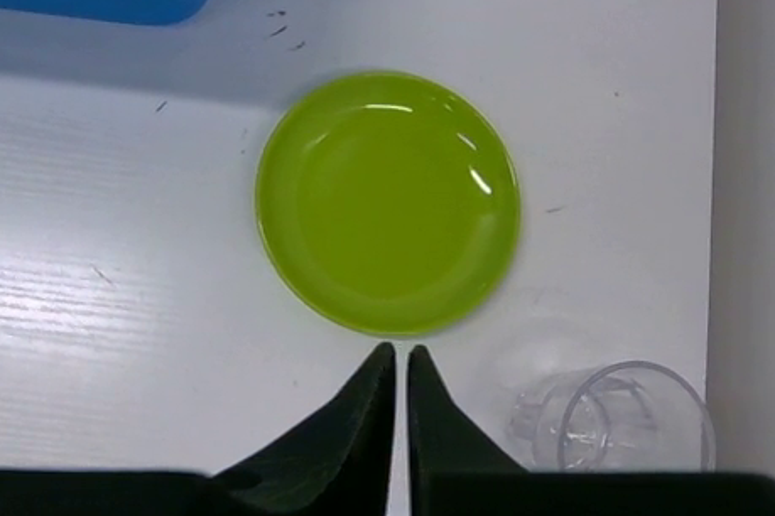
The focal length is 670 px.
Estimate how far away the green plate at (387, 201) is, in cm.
38.4
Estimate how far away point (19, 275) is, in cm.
33.3
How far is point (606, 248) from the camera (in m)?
0.414
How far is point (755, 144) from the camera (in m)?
0.439
